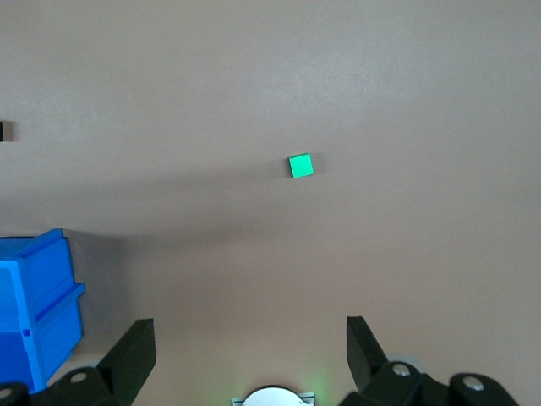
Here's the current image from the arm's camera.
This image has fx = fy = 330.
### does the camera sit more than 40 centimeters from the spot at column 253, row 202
Yes

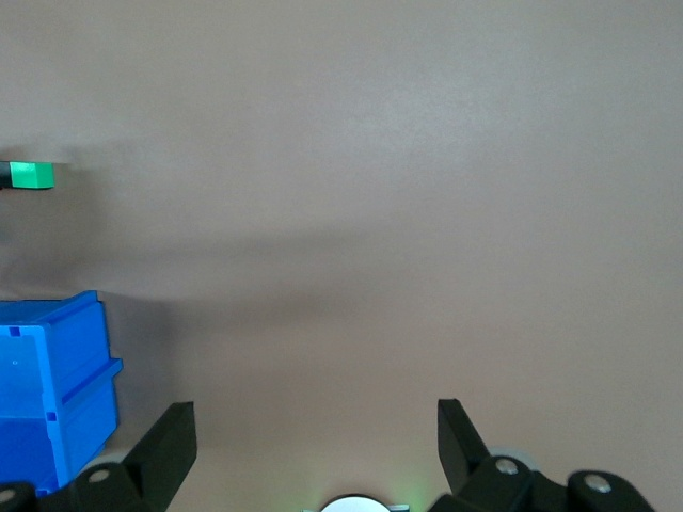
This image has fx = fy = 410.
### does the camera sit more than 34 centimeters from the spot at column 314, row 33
Yes

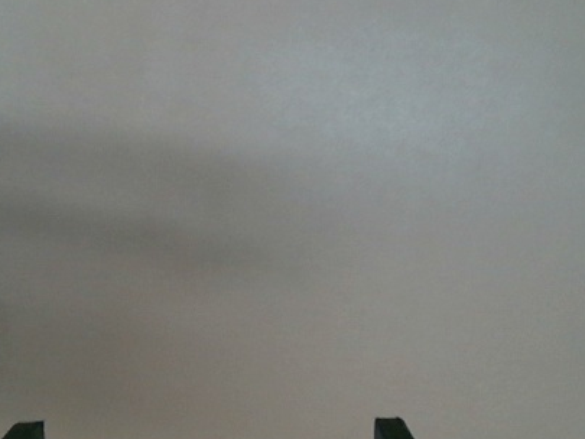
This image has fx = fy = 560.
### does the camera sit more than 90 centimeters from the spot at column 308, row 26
No

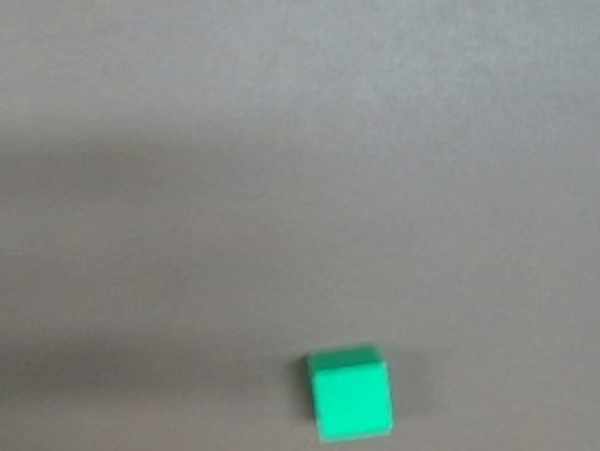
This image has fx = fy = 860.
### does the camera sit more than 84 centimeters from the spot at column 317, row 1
No

